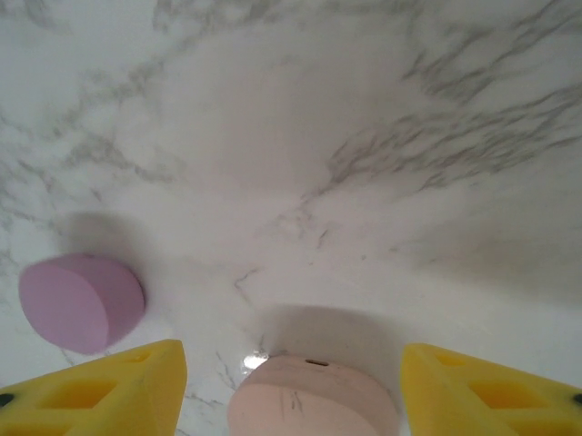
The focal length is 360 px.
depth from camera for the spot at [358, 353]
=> 5.1 in.
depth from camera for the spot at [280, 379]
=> 4.8 in.
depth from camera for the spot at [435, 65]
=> 4.0 in.
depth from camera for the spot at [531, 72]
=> 3.6 in.
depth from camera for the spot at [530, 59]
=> 3.6 in.
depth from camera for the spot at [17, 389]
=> 2.6 in.
